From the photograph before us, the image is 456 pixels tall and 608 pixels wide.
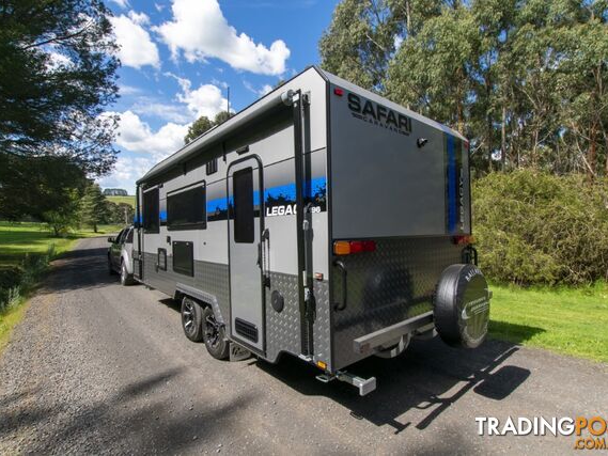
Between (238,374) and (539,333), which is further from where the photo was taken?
(539,333)

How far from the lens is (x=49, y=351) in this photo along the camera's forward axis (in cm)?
505

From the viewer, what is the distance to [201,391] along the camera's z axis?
12.3ft

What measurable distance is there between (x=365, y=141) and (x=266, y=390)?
9.03 feet

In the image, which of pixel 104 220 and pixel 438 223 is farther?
pixel 104 220

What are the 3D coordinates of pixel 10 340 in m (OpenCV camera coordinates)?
(-4.70, 1.79, 5.59)

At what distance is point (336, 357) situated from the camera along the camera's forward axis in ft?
9.41

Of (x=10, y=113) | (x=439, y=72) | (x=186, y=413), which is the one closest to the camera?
(x=186, y=413)

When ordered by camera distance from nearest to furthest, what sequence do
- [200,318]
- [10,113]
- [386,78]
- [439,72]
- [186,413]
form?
1. [186,413]
2. [200,318]
3. [10,113]
4. [439,72]
5. [386,78]

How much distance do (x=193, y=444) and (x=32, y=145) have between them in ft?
43.4

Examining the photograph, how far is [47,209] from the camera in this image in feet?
58.0

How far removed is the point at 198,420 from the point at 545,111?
59.0 feet

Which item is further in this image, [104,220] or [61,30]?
[104,220]

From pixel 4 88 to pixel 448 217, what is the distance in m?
12.0

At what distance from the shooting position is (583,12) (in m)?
13.5

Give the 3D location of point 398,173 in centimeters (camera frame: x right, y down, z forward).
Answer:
(94, -55, 348)

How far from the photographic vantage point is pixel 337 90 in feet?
9.52

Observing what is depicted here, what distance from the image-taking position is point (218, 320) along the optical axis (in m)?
4.27

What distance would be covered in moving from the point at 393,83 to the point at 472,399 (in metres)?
15.4

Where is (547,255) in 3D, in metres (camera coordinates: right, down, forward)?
(5.49, 0.62, 7.83)

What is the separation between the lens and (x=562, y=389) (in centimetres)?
354

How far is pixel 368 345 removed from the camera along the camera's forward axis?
2980 millimetres

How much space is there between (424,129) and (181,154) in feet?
11.3
